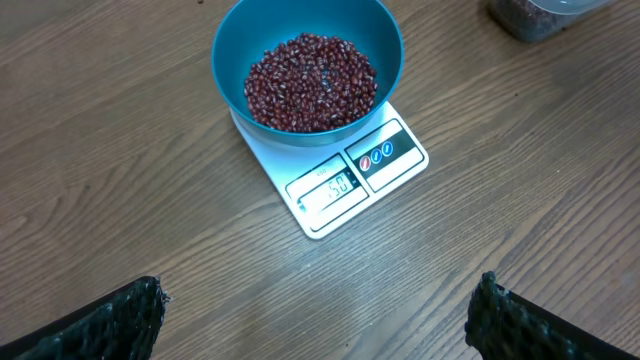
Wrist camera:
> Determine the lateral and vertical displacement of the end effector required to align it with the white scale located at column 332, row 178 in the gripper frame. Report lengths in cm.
Right by 1.2 cm / down by 7.2 cm.
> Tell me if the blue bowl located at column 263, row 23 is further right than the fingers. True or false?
False.
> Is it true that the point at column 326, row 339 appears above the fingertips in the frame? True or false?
False.
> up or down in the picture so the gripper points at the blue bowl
Up.
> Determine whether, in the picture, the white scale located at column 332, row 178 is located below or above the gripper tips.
Above.
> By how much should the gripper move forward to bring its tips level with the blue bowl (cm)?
Approximately 29.6 cm.
